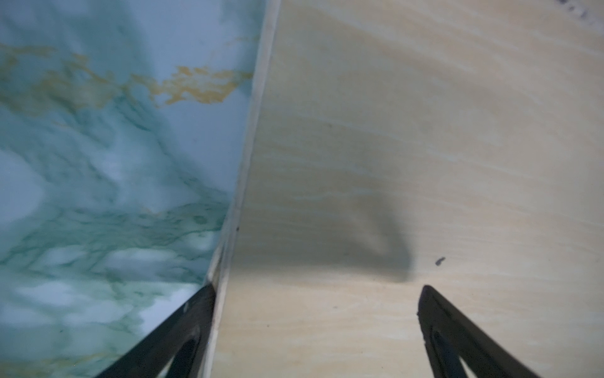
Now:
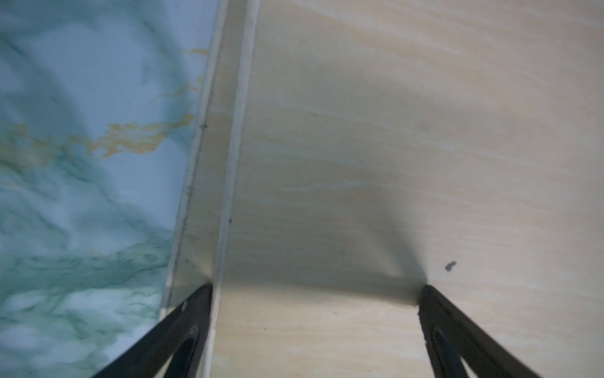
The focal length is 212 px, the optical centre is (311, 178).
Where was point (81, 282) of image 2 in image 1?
[125, 240]
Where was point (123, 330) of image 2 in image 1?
[161, 293]
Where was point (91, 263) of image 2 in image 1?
[138, 220]
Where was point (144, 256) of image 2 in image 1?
[194, 217]
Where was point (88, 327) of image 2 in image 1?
[127, 288]
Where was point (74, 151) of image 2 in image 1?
[135, 93]
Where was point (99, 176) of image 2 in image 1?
[158, 125]
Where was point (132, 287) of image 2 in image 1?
[177, 249]
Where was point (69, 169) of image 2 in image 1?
[128, 114]
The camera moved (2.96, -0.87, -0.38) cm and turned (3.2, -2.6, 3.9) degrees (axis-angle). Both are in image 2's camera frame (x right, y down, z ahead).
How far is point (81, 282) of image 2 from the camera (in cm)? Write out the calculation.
In image 1: (125, 240)
Lens distortion: small
Corrected for the turn = (125, 240) rotated by (-3.2, 2.6, -3.9) degrees = (143, 263)
Parallax in x = 143 − 81 = 62 px
Pixels from centre = 143 − 311 = -168 px
Depth = (focal length × move right − pixels from centre × move ahead) / parallax = (212 × 2.96 − (-168) × (-0.38)) / 62 = (627.52 − 63.84) / 62 = 563.68 / 62 = 9.1 cm
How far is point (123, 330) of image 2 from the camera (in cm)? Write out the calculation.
In image 1: (161, 293)
Lens distortion: small, but non-square pixels can throw off triangulation
Estimated depth ≈ 10.3 cm
